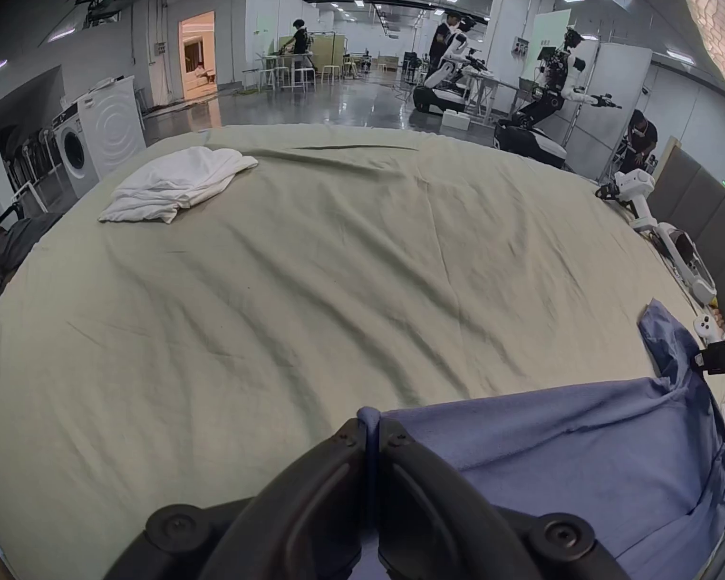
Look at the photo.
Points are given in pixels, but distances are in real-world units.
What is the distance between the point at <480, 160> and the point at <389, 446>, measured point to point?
About 689 millimetres apart.
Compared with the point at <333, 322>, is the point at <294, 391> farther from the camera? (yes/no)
no
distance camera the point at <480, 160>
Around 582 millimetres.
